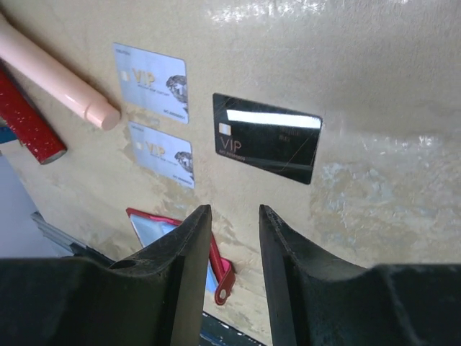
What would the camera-frame (x right, y down, z forward) coordinates of the pink cylinder be, in millimetres, if you shifted the origin to the gripper's fingertips?
Answer:
[-220, -146, 137]
camera frame (x right, y down, z forward): where is the dark card relative to the fingertip point, in millimetres?
Answer:
[27, -46, 55]
